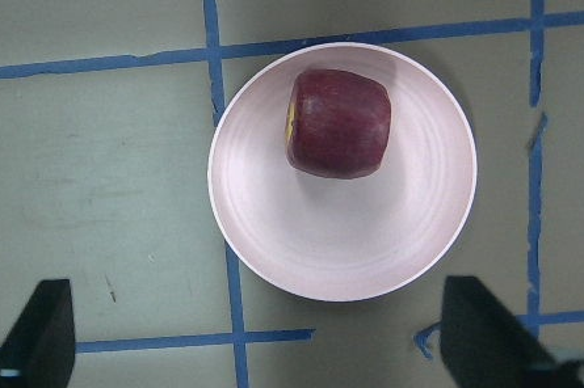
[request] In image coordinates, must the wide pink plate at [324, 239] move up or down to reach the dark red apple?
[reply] up
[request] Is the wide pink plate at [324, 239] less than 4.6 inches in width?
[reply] no
